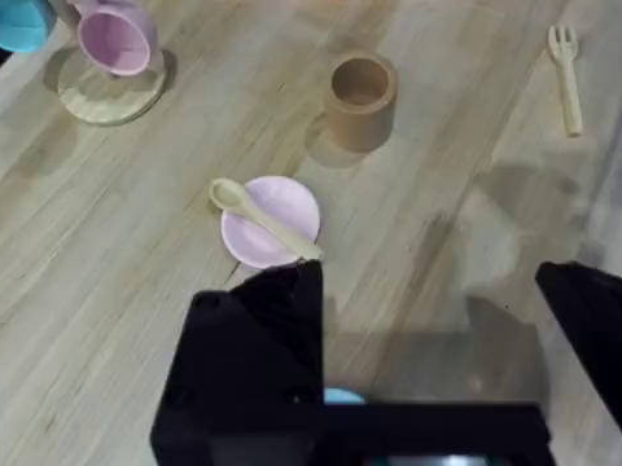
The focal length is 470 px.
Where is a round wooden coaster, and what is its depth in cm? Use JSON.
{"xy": [108, 99], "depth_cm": 42.6}
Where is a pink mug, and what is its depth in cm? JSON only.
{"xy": [115, 27], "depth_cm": 37.4}
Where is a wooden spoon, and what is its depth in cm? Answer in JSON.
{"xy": [231, 198], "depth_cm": 38.0}
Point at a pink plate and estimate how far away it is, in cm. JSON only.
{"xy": [283, 198], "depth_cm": 38.6}
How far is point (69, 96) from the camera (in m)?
0.430
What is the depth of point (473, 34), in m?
0.438
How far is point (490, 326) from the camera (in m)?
0.349
